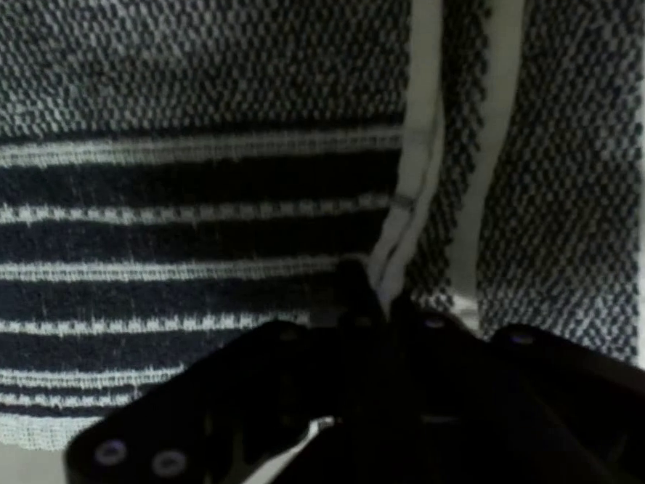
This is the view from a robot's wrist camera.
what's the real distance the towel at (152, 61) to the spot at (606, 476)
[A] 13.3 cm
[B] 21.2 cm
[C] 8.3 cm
[A]
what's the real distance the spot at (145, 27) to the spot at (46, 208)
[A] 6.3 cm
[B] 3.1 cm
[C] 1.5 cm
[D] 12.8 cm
[A]
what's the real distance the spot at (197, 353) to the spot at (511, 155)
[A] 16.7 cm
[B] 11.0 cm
[B]
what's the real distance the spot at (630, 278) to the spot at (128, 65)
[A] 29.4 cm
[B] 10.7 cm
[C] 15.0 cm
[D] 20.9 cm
[C]
